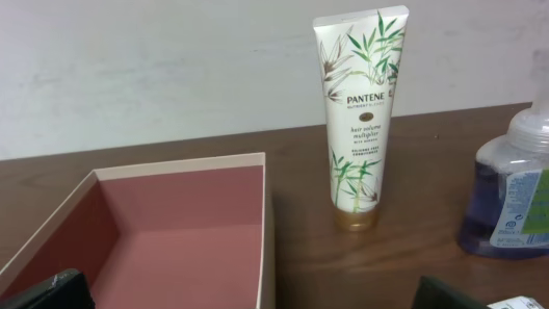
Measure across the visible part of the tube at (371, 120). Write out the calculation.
True span ≈ 17.7 cm
Opposite edges: (360, 12), (379, 198)
Apparent span = √((379 − 360)² + (198 − 12)²) = 187 px
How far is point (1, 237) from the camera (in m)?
0.44
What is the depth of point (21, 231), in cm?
44.3
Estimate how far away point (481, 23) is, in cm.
49.9
